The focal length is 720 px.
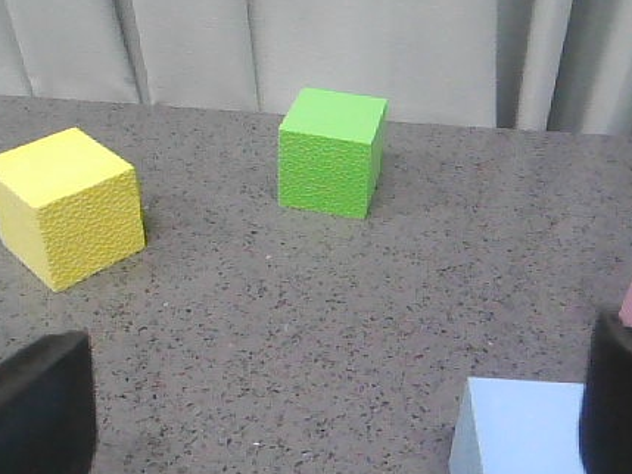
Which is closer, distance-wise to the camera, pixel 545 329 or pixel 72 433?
pixel 72 433

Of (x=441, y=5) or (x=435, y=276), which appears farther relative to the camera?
(x=441, y=5)

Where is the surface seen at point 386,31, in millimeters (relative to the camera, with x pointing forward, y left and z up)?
(545, -54, 157)

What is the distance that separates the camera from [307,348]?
0.39 metres

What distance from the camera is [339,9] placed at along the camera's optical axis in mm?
540

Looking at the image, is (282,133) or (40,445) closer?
(40,445)

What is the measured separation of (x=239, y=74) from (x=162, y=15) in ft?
0.24

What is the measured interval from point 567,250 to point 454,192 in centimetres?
9.0

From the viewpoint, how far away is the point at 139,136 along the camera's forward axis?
555 mm

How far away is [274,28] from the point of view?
558 mm

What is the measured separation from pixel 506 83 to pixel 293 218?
0.747 ft

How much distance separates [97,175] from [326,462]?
19.9cm

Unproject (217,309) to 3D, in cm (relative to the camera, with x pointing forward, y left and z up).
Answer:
(41.2, 5.6, -4.1)

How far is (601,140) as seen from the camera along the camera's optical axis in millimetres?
574

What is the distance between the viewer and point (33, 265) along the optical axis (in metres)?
0.42

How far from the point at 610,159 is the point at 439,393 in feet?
0.93

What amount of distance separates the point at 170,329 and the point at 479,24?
0.32 metres

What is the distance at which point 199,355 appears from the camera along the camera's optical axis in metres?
0.39

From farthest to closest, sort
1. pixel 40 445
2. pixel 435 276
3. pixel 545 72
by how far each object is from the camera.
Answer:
pixel 545 72 > pixel 435 276 > pixel 40 445

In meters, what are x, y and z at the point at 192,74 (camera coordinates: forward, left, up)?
(0.570, 0.098, 0.129)

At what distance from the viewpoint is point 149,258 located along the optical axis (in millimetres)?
445

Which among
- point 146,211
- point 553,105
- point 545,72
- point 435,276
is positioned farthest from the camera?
point 553,105

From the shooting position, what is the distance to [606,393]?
94 millimetres
